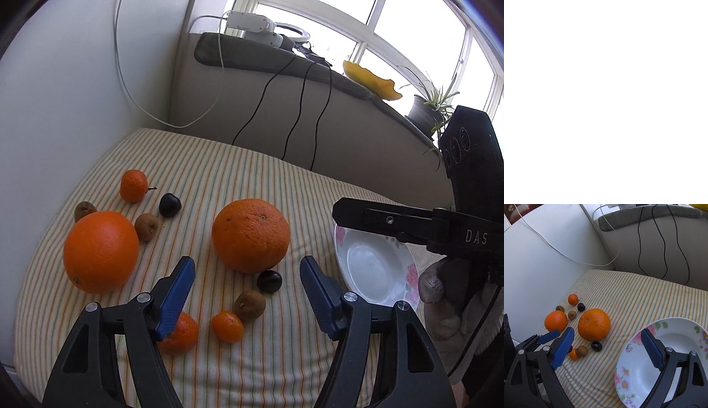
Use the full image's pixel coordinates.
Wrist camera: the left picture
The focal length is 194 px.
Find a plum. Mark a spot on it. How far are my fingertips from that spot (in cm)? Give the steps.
Where the fingertips would meet: pixel (247, 259), depth ~ 13.1 cm
Plum: pixel (269, 281), depth ~ 17.1 cm
Ahead = object depth - fingertip depth = 17.1 - 13.1 = 4.0 cm
Right of the fingertips ~ 2.0 cm
Down from the fingertips ~ 3.4 cm
Distance = sqrt(ahead**2 + right**2 + down**2) = sqrt(4.0**2 + 2.0**2 + 3.4**2) = 5.6 cm
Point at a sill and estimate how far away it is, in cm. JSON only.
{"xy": [268, 54], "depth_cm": 31.8}
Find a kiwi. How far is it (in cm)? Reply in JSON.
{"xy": [249, 305], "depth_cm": 14.2}
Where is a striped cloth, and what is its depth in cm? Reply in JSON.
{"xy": [220, 176], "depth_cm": 26.7}
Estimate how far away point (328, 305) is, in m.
0.068
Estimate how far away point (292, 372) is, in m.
0.123
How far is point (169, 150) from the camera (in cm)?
28.0
